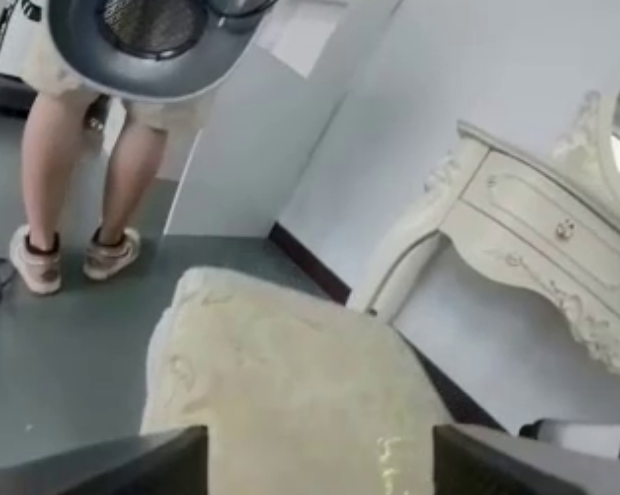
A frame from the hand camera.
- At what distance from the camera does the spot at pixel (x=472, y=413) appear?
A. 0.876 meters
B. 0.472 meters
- A
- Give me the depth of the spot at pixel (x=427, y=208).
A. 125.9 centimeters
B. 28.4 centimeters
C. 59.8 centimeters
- C
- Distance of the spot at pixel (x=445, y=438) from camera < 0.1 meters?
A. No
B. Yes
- B
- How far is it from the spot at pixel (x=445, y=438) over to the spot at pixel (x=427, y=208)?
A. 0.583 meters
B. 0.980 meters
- A
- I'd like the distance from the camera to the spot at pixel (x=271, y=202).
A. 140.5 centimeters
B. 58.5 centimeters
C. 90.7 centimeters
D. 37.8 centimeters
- A
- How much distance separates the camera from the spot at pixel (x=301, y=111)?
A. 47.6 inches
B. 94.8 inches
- A
